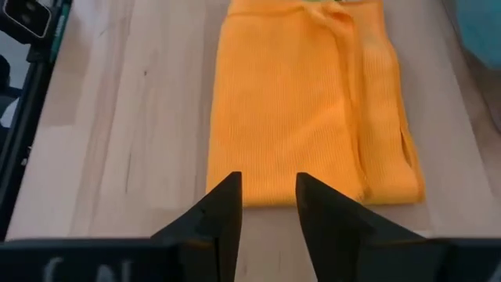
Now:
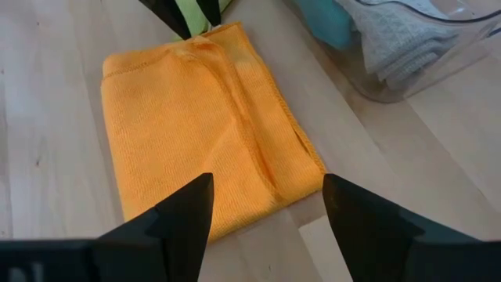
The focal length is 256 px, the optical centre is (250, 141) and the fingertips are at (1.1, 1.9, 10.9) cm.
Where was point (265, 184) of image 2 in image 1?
[359, 175]
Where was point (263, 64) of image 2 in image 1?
[394, 55]
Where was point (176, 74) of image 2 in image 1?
[299, 35]
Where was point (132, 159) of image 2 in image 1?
[231, 102]
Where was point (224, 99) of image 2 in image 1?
[338, 77]
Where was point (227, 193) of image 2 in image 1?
[314, 167]
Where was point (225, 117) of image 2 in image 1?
[333, 95]
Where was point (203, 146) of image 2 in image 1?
[303, 114]
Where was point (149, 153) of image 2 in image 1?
[249, 103]
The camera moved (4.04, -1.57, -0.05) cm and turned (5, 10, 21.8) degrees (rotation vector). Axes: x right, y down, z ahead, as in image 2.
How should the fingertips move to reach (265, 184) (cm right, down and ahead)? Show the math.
Match in image 1: (359, 175)
Lens distortion: small
Without the rotation = (359, 175) rotated by (-5, -10, -21.8) degrees = (320, 162)
Shift in x = 320 − 265 = 55 px
Pixels from centre = 320 − 250 = 70 px
Depth = (focal length × move right − pixels from centre × move ahead) / shift = (256 × 4.04 − 70 × (-0.05)) / 55 = (1034.24 − (-3.5)) / 55 = 1037.74 / 55 = 18.9 cm
Right of the camera = (x − centre x) × depth / focal length = (265 − 250) × 18.9 / 256 = 1.1 cm
Down from the camera = (y − centre y) × depth / focal length = (184 − 141) × 18.9 / 256 = 3.2 cm
Offset = (right, down, depth) − fingertips = (1.1, 3.2, 18.9) − (1.1, 1.9, 10.9) = (0.0, 1.3, 8.0) cm
Between the fingers? no
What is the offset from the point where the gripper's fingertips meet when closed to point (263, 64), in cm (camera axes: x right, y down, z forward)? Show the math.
Match in image 1: (394, 55)
Lens distortion: small
Without the rotation = (394, 55) rotated by (-5, -10, -21.8) degrees = (304, 49)
Shift in x = 304 − 263 = 41 px
Pixels from centre = 304 − 250 = 54 px
Depth = (focal length × move right − pixels from centre × move ahead) / shift = (256 × 4.04 − 54 × (-0.05)) / 41 = (1034.24 − (-2.7)) / 41 = 1036.94 / 41 = 25.3 cm
Right of the camera = (x − centre x) × depth / focal length = (263 − 250) × 25.3 / 256 = 1.3 cm
Down from the camera = (y − centre y) × depth / focal length = (64 − 141) × 25.3 / 256 = -7.6 cm
Offset = (right, down, depth) − fingertips = (1.3, -7.6, 25.3) − (1.1, 1.9, 10.9) = (0.2, -9.5, 14.4) cm
Between the fingers? no
